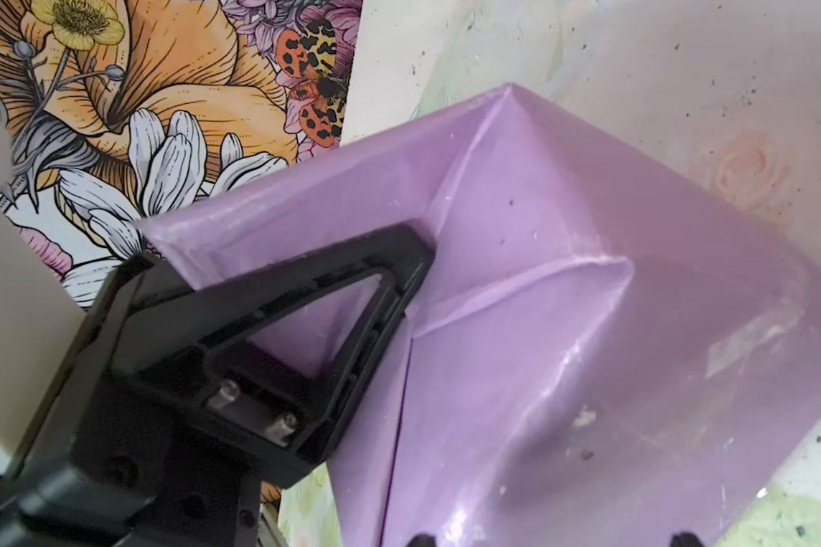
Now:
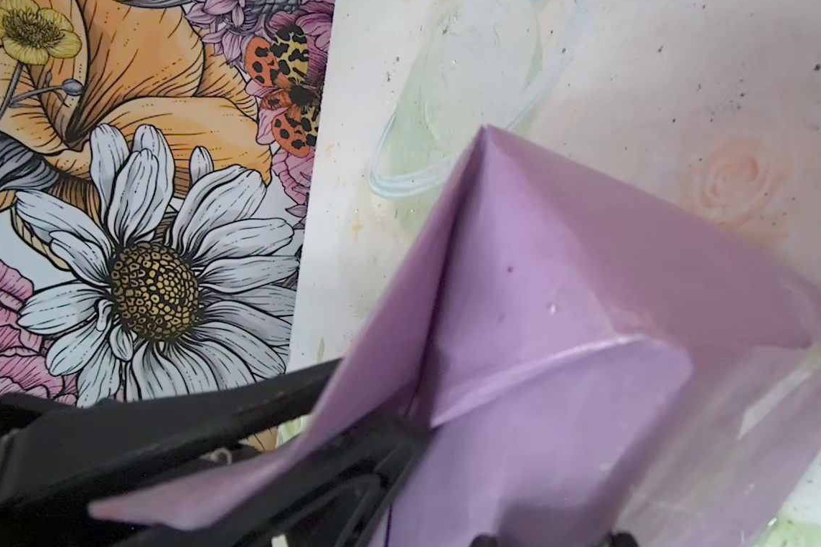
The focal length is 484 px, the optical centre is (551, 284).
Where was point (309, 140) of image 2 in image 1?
[334, 131]
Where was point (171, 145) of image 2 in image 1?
[204, 131]
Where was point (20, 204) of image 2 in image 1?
[63, 182]
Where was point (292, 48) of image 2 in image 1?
[321, 41]
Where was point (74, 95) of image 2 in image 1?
[116, 80]
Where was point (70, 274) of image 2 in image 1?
[106, 250]
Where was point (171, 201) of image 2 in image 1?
[203, 184]
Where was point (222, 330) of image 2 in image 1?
hidden
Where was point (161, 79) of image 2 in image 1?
[196, 67]
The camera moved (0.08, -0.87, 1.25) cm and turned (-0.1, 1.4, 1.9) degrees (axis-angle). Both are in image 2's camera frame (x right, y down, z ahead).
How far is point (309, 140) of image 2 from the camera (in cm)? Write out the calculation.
Same point in image 1: (334, 131)
Lens distortion: small, but non-square pixels can throw off triangulation
Depth by eye ≈ 64.6 cm
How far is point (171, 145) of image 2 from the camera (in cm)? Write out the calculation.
Same point in image 1: (204, 131)
Lens distortion: small, but non-square pixels can throw off triangulation
Depth by eye ≈ 54.7 cm
